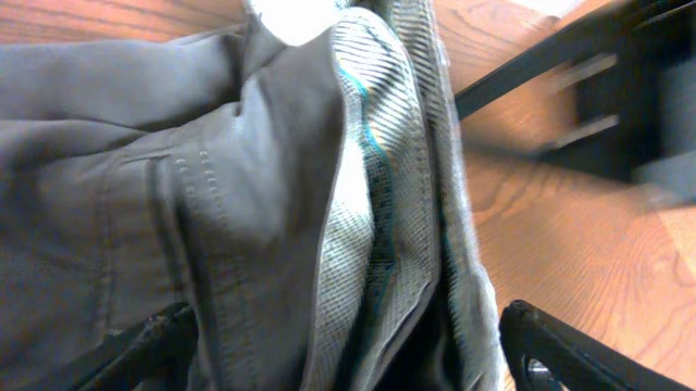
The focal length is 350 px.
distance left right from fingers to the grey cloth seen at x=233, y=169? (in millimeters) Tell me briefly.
Estimate: 60 millimetres to the left.

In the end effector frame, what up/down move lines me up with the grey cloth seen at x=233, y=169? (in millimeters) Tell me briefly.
Offset is 5 millimetres up.

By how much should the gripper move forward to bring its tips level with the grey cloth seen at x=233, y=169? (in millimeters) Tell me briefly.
96 millimetres from the fingertips.

